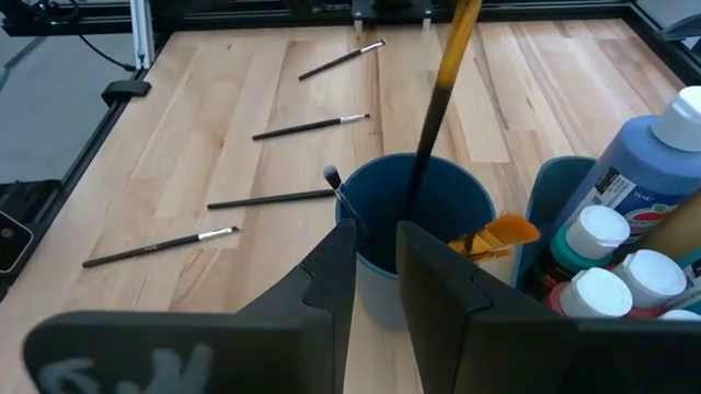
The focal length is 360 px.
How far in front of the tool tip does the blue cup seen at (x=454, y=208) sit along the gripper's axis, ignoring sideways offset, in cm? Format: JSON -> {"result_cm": 11}
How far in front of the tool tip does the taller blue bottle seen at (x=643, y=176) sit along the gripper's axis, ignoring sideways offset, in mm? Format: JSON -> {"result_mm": 90}
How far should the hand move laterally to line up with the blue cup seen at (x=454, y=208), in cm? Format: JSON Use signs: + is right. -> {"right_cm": 6}
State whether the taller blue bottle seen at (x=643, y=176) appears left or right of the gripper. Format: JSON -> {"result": "right"}
